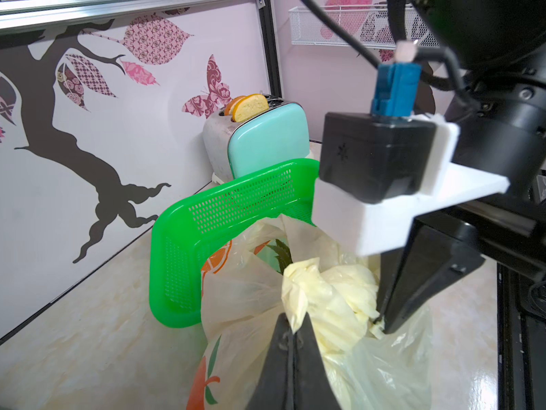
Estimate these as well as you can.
From the viewpoint, the surface at (283, 146) is farther than the surface at (539, 161) by approximately 18.8 inches.
From the viewpoint, the surface at (83, 26) is farther than the surface at (285, 284) by approximately 13.5 inches.
From the viewpoint, the surface at (54, 291) is farther than the surface at (514, 343) by approximately 8.7 inches.
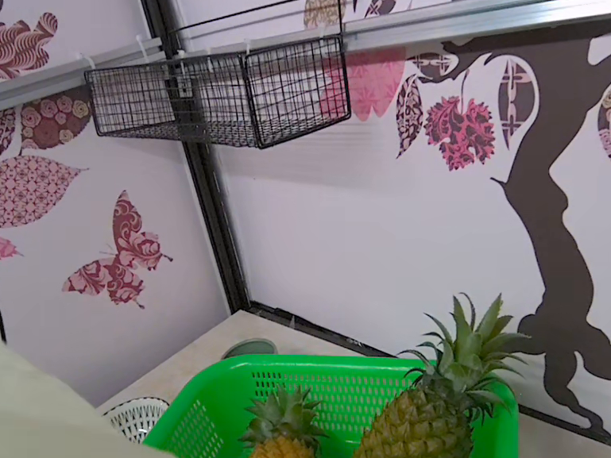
From the viewpoint, the surface at (137, 132) is farther than the surface at (486, 190) by approximately 7.2 inches.
From the viewpoint, the surface at (9, 240) is farther than the surface at (466, 87) by approximately 6.8 inches.
From the viewpoint, the surface at (92, 63) is farther than the surface at (542, 344) by approximately 6.2 inches.
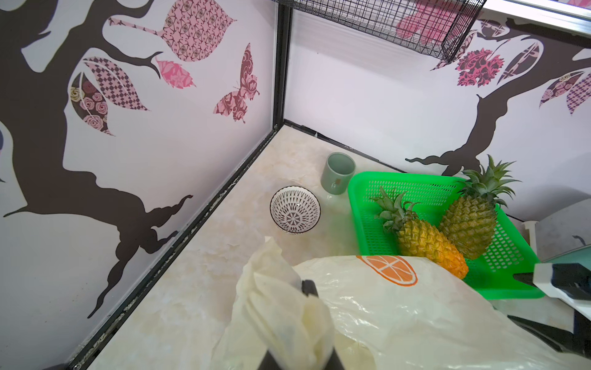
From the viewpoint, the surface at (340, 64) is farther than the surface at (106, 15) by approximately 13.7 inches.
From the viewpoint, the surface at (309, 87) is farther than the surface at (200, 288) by approximately 10.4 inches.
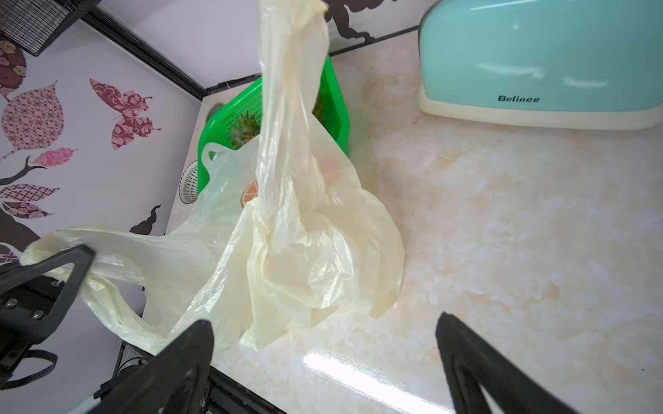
From the viewpoint, the surface at (414, 170) is farther than the surface at (466, 339) by approximately 12.8 inches.
From the viewpoint, the surface at (142, 166) is farther than the surface at (136, 330) by approximately 19.0 inches.
